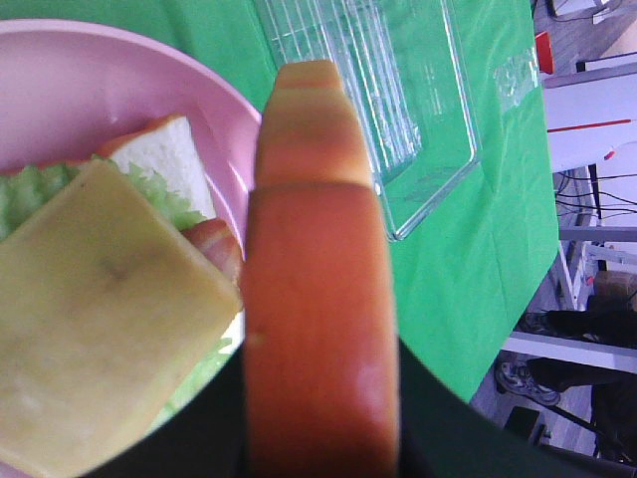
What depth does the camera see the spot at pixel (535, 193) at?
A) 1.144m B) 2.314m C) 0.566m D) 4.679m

C

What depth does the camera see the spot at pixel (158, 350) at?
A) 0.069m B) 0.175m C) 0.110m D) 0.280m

B

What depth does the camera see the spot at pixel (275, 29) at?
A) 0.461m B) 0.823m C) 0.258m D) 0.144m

C

